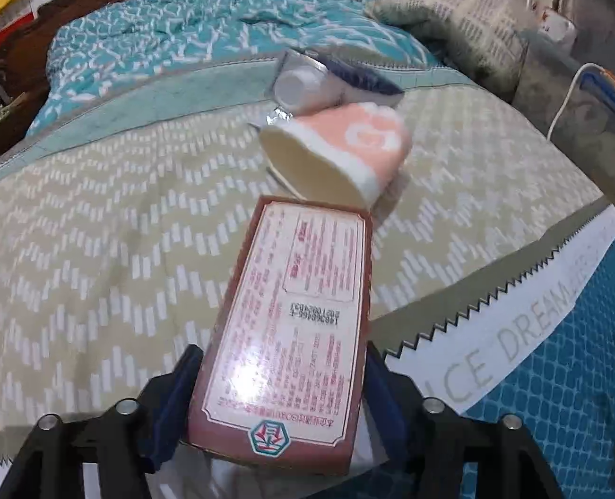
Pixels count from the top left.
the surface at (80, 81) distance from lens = 16.1 inches
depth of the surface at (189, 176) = 7.7 inches
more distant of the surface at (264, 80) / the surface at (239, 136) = the surface at (264, 80)
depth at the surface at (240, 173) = 8.0 inches
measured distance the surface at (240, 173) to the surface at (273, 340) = 5.5 inches
